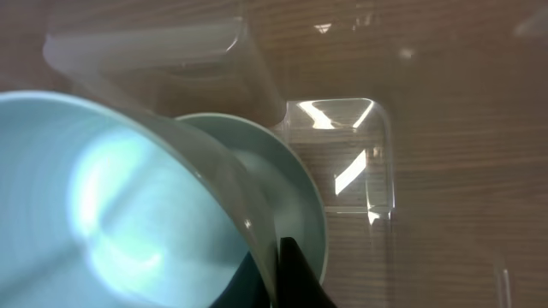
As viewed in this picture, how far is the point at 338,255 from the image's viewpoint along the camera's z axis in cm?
18.6

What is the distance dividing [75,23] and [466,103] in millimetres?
318

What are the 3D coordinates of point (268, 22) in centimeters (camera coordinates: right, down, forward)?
(-0.2, -10.1, 21.4)

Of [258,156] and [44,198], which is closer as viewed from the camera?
[44,198]

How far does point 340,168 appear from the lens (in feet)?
0.633

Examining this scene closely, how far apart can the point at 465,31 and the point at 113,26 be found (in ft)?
0.900

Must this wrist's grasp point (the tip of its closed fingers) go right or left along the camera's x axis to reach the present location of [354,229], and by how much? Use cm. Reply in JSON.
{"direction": "right", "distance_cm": 5.6}

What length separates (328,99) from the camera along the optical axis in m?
0.200

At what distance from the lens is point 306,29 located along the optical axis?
0.686 ft

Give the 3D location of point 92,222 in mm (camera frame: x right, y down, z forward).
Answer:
(-81, 31, 125)

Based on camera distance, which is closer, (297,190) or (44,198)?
(44,198)

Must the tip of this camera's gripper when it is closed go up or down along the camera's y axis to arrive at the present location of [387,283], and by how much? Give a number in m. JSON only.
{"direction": "down", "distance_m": 0.050}

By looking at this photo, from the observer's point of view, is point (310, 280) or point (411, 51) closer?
point (310, 280)

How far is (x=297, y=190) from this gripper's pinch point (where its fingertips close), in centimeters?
8.9

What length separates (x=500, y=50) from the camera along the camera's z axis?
0.188 metres

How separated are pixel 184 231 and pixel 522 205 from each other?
204 mm

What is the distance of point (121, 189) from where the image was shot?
4.85 inches

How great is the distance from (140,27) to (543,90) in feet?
0.979

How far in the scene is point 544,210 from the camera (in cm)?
17.2

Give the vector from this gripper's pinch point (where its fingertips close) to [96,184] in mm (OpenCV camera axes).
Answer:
(-77, -21, 26)

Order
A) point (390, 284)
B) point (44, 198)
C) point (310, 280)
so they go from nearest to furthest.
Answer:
point (310, 280), point (44, 198), point (390, 284)

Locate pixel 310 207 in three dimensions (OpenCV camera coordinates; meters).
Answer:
(0.025, 0.035, 0.179)

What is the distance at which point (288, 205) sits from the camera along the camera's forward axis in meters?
0.181

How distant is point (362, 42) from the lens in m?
0.202

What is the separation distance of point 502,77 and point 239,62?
183 millimetres

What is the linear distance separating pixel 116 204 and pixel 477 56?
0.239 m

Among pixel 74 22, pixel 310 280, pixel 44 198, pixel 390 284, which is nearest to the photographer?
pixel 310 280
